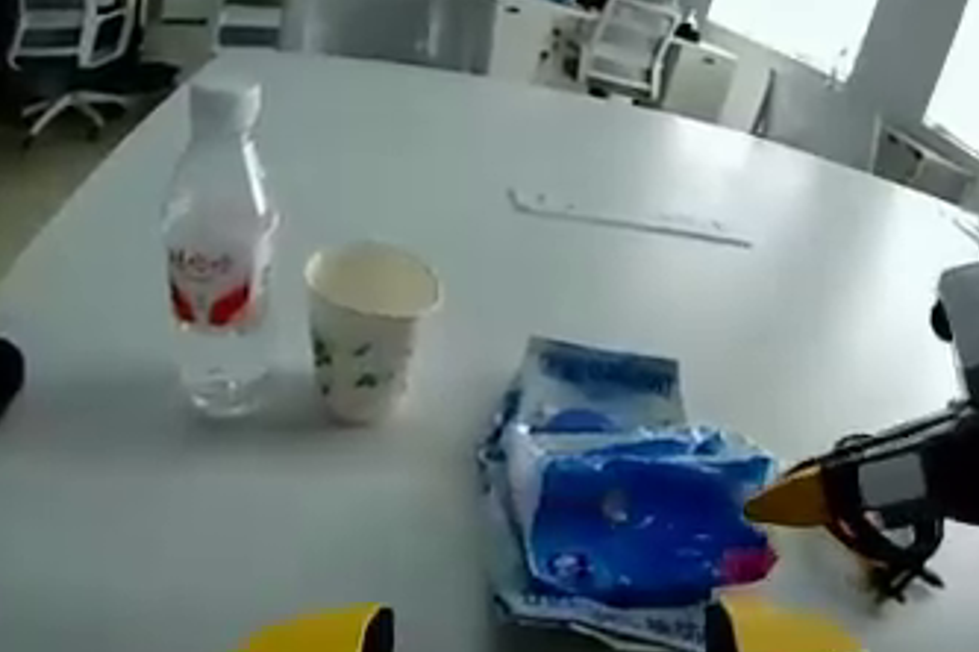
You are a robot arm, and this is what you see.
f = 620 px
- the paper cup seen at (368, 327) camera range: 29 centimeters
